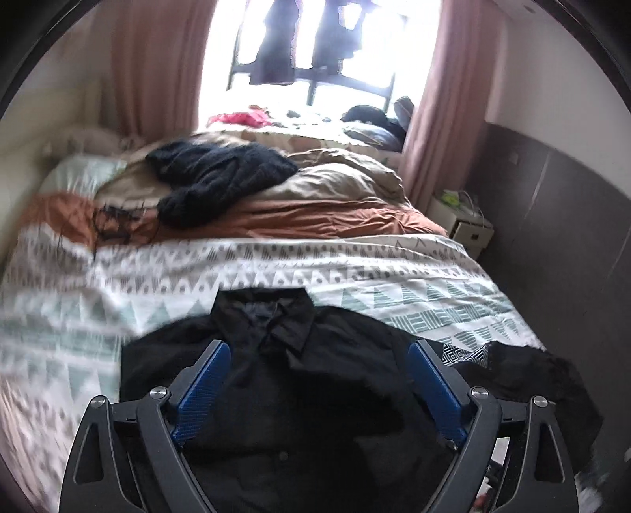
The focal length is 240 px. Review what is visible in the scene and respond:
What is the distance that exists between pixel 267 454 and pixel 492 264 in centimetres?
179.2

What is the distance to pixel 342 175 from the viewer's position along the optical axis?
89.1 centimetres

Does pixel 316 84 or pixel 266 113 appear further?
pixel 316 84

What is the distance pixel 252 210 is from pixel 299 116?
1314mm

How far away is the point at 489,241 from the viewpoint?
141.0 cm

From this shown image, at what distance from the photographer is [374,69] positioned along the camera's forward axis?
1.65 m

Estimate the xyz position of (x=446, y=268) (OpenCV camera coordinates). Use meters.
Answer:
(0.412, -0.018, 0.694)

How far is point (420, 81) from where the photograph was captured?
1.10 m

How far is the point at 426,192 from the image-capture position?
1.40m

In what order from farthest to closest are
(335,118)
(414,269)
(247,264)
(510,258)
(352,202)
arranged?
(335,118) → (510,258) → (352,202) → (414,269) → (247,264)

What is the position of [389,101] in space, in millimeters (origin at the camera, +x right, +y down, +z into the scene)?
(718, -1708, 1871)

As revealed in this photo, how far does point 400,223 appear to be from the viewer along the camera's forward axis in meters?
0.81

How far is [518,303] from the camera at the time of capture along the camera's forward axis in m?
1.19

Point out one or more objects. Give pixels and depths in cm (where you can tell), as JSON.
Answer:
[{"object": "black knit sweater", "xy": [221, 178], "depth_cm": 65.2}, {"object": "patterned bed cover", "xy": [276, 268], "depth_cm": 56.3}, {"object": "white nightstand", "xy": [465, 225], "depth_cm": 125.3}, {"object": "window", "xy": [308, 40]}, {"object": "black collared shirt", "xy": [300, 379], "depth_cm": 34.0}]

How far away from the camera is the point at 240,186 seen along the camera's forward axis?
67.7cm

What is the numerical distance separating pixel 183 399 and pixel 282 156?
37.76 inches

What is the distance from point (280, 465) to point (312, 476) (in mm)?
44

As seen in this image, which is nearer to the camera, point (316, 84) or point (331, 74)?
point (331, 74)
